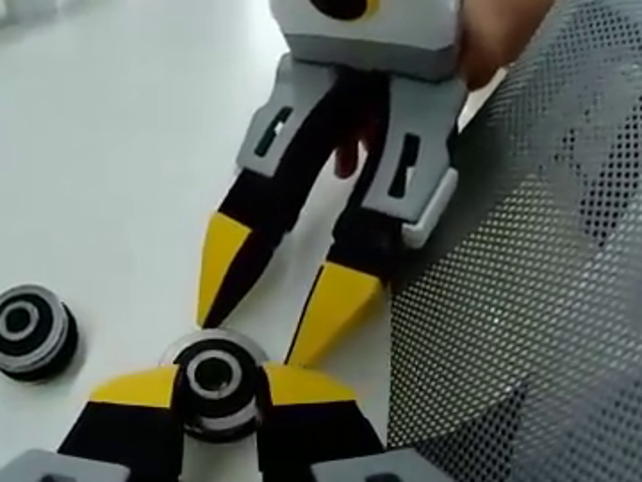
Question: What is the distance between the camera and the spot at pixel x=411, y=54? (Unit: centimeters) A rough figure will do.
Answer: 13 cm

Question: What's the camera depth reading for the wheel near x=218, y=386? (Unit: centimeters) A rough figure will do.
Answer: 12 cm

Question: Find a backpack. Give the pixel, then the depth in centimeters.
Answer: I can't answer that: there isn't a backpack in the photo.

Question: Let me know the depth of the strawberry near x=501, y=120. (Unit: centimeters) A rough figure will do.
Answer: I can't find the strawberry in this picture.

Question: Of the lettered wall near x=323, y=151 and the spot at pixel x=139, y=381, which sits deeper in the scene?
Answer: I don't see any lettered wall in this image.

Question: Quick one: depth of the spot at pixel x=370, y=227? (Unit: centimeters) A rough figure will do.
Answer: 13 cm

